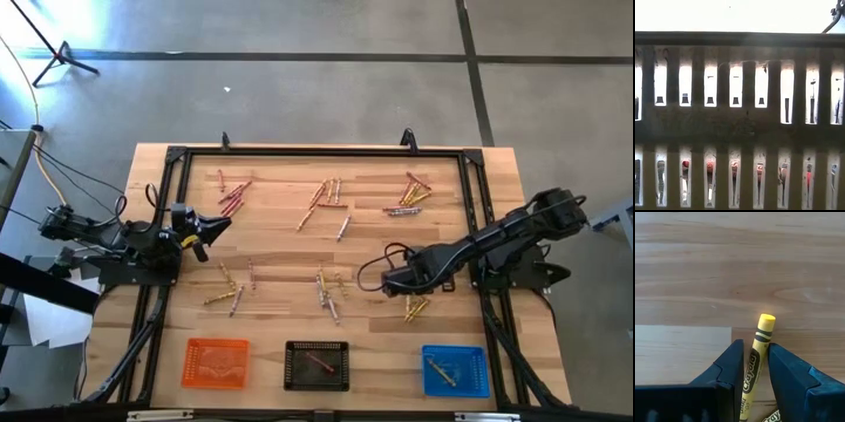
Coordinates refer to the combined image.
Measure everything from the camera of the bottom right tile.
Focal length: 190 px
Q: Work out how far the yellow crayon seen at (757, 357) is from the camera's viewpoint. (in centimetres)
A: 10.8 centimetres
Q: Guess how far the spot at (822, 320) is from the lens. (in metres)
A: 0.106 metres
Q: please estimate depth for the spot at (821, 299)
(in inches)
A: 4.0 inches
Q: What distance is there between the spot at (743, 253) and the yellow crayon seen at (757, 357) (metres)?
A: 0.057 metres
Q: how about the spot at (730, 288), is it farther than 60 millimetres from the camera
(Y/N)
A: Y
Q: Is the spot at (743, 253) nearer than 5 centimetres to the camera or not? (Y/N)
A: N
